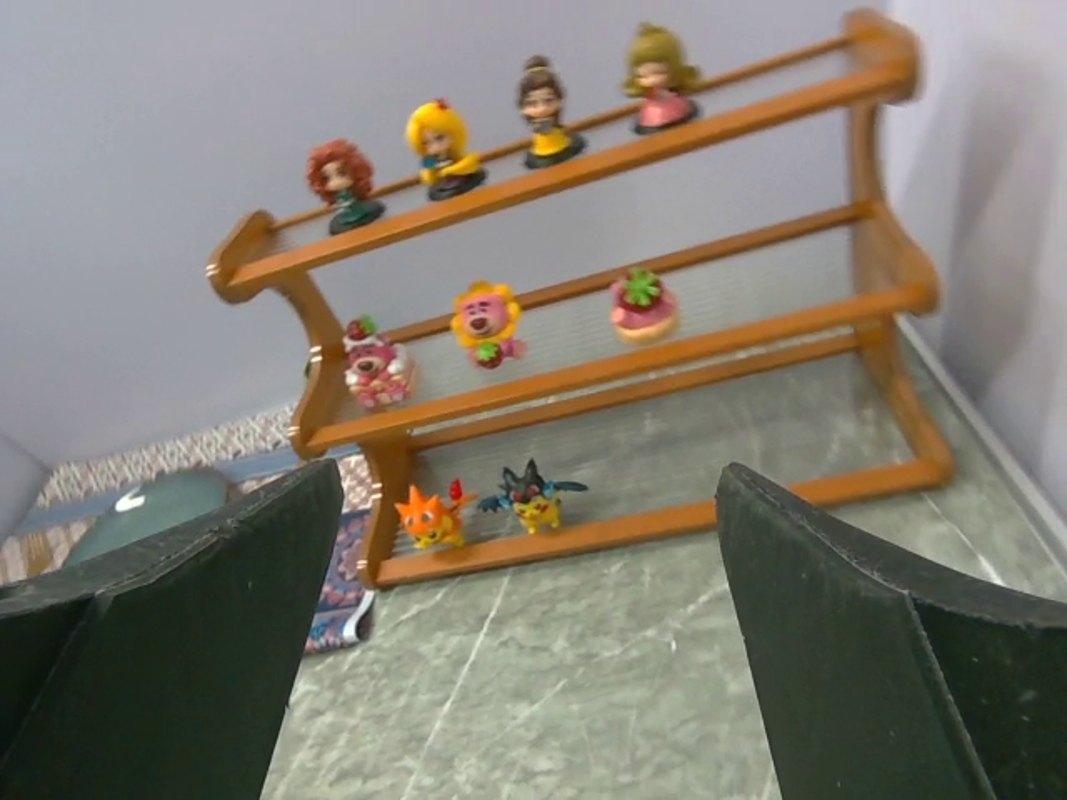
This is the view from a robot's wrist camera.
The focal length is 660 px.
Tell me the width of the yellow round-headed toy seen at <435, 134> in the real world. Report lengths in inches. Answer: ~1.3 inches
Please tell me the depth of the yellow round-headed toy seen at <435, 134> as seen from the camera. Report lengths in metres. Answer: ~0.439 metres
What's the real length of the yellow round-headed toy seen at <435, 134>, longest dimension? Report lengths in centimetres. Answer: ~6.2 centimetres
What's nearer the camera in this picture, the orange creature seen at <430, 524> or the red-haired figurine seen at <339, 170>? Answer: the red-haired figurine
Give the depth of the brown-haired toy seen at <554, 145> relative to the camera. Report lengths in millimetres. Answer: ~447 millimetres
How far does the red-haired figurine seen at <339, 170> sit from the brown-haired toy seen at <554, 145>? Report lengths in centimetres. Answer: ~15.4 centimetres
